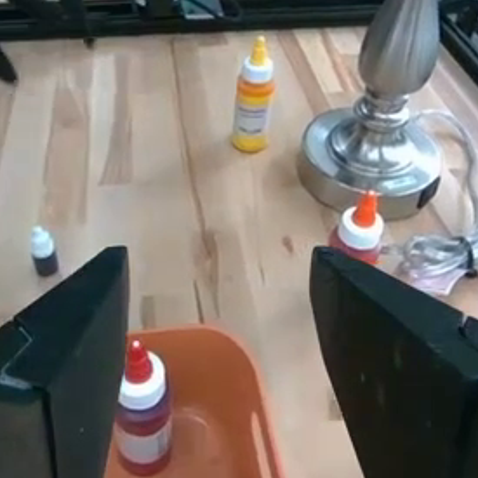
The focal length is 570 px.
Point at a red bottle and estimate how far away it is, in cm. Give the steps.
Position in the image: (357, 235)
Edge pixels: (342, 214), (381, 233)
Span in the image = √((381 − 342)² + (233 − 214)²) = 43 px
True span ≈ 2.7 cm
Distance = focal length × true span / span in the image = 570 × 2.7 / 43 = 35.8 cm
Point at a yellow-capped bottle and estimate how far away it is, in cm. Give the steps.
Position in the image: (256, 79)
Edge pixels: (249, 152), (260, 38)
Span in the image = √((260 − 249)² + (152 − 38)²) = 115 px
True span ≈ 11.4 cm
Distance = focal length × true span / span in the image = 570 × 11.4 / 115 = 56.5 cm
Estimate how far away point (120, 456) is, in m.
0.333
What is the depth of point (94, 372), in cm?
7.6
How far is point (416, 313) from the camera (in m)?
0.079
